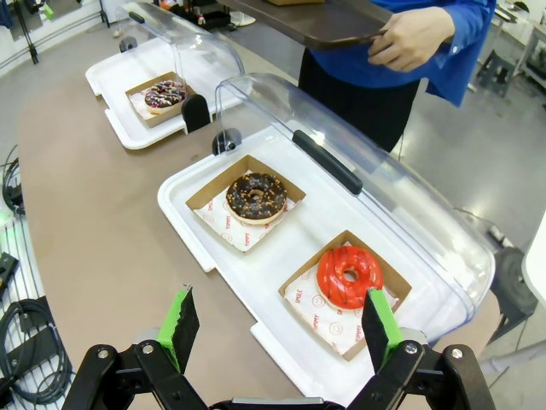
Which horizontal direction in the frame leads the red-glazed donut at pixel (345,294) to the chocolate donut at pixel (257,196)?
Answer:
Left.
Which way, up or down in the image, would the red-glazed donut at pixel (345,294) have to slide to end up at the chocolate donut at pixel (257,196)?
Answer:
Up.
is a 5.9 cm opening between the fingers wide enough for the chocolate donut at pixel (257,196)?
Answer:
No.
